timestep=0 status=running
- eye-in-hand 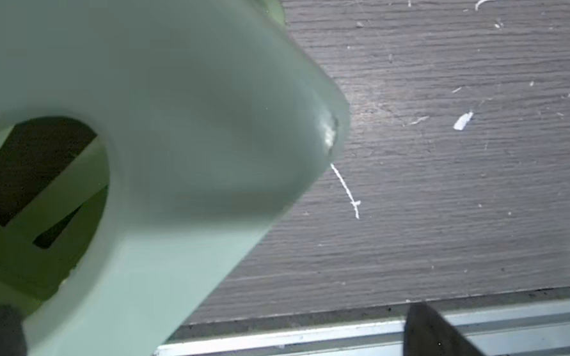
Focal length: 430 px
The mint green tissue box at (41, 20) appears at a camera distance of 2.9 in.
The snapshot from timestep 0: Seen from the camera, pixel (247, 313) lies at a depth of 10.6 in.
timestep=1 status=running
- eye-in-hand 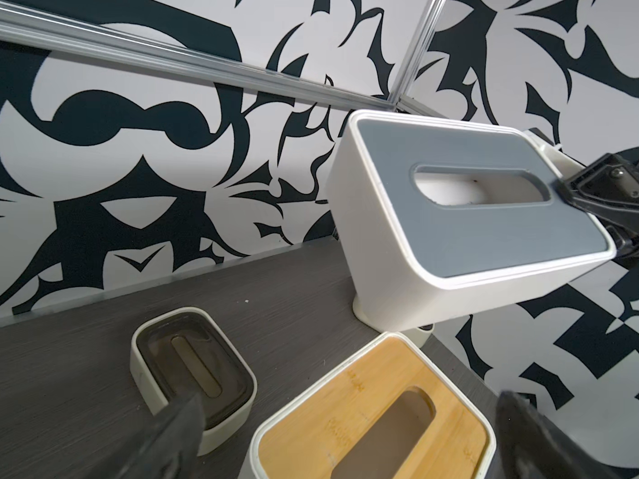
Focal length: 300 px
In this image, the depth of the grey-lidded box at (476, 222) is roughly 7.0 in.
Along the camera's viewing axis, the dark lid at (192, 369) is 18.4 in out.
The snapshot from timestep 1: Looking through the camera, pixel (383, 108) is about 32.4 in away.
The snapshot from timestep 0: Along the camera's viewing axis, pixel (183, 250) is 4.3 in out.
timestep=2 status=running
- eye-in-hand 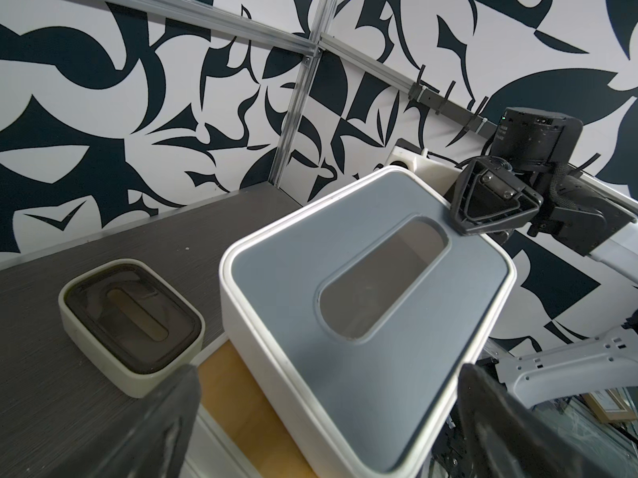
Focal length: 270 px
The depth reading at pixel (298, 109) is 34.1 in.
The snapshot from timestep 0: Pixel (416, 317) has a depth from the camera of 4.1 in.
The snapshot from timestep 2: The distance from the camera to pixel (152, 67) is 19.0 in.
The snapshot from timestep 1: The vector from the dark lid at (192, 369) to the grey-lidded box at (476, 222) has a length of 17.6 in.
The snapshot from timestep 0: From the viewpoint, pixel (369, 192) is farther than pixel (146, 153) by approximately 6.2 in.
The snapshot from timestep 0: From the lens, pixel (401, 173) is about 9.8 in away.
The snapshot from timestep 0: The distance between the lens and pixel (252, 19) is 3.4 in.
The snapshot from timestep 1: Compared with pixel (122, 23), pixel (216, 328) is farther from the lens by 4.8 in.
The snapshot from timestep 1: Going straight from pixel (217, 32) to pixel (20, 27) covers 9.0 in.
